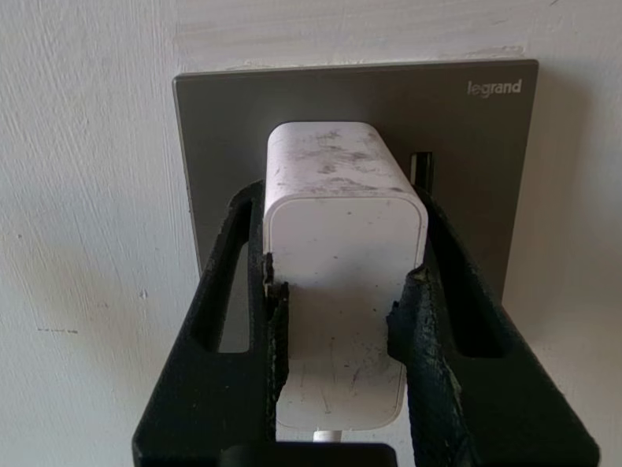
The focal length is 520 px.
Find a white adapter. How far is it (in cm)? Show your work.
Position in the image: (344, 232)
Edge pixels: (273, 275), (406, 275)
Span in pixels = 406 - 273 = 133 px
Actual span ≈ 2.7 cm
Distance from the camera = focal length * actual span / span in pixels = 520 * 2.7 / 133 = 10.6 cm
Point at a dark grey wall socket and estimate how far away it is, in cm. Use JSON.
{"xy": [475, 138], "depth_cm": 13.3}
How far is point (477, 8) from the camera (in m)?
0.127
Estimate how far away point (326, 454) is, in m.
0.063
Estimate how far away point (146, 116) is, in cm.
14.1
